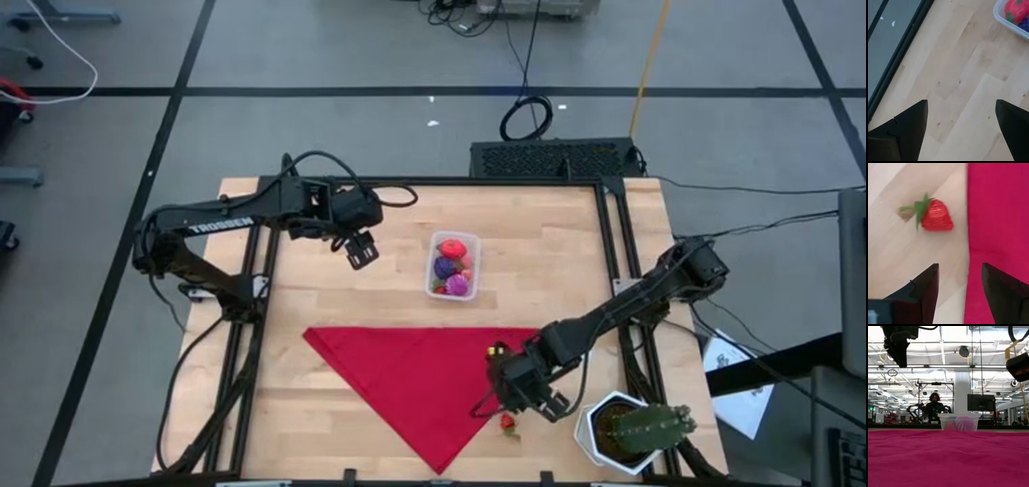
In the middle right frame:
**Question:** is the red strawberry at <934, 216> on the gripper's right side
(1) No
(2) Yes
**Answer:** (1) No

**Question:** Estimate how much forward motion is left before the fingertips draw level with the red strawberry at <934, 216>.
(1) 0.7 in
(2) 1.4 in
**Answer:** (2) 1.4 in

